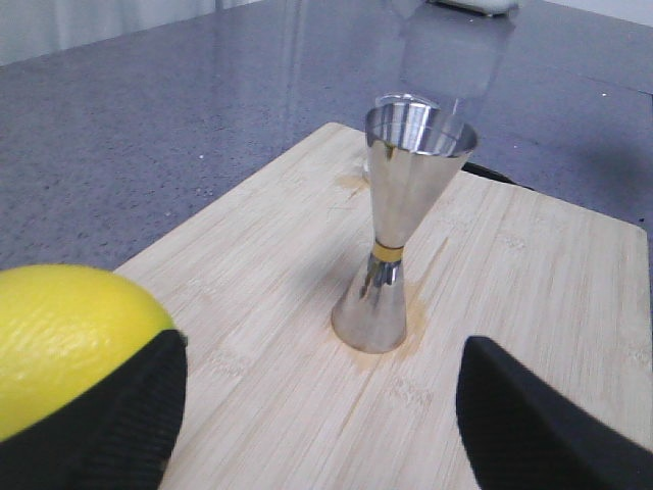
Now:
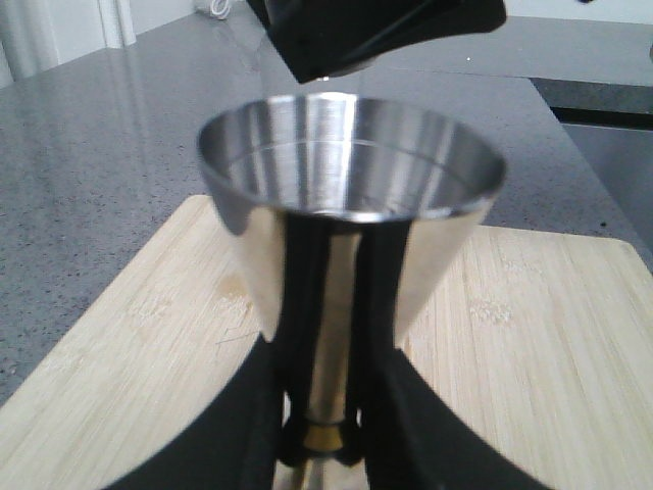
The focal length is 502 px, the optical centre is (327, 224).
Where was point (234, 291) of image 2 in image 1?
[345, 184]
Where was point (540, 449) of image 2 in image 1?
[503, 308]
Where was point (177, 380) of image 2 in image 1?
[303, 217]
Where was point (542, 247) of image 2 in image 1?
[573, 216]
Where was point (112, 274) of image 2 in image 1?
[271, 158]
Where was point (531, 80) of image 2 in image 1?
[651, 96]
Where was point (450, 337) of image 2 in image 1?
[475, 244]
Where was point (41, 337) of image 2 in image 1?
[227, 181]
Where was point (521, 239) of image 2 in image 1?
[560, 207]
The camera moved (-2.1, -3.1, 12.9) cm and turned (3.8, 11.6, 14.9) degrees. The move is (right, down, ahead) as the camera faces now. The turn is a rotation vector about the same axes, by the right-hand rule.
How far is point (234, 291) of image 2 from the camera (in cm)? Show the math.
Match in image 1: (345, 184)
Lens distortion: small
Corrected for the turn = (345, 184) rotated by (-3.8, -11.6, -14.9) degrees = (237, 227)
Parallax in y = 227 - 291 = -64 px
Pixels from centre = 227 - 224 = 3 px
Depth = (focal length × move down - pixels from centre × move ahead) / parallax = (502 × (-3.1) - 3 × 12.9) / (-64) = (-1556.2 - 38.7) / (-64) = -1594.9 / (-64) = 24.9 cm
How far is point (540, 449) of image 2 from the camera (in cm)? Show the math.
Match in image 1: (503, 308)
Lens distortion: small
Corrected for the turn = (503, 308) rotated by (-3.8, -11.6, -14.9) degrees = (416, 304)
Parallax in y = 304 - 449 = -145 px
Pixels from centre = 304 - 224 = 80 px
Depth = (focal length × move down - pixels from centre × move ahead) / parallax = (502 × (-3.1) - 80 × 12.9) / (-145) = (-1556.2 - 1032) / (-145) = -2588.2 / (-145) = 17.8 cm
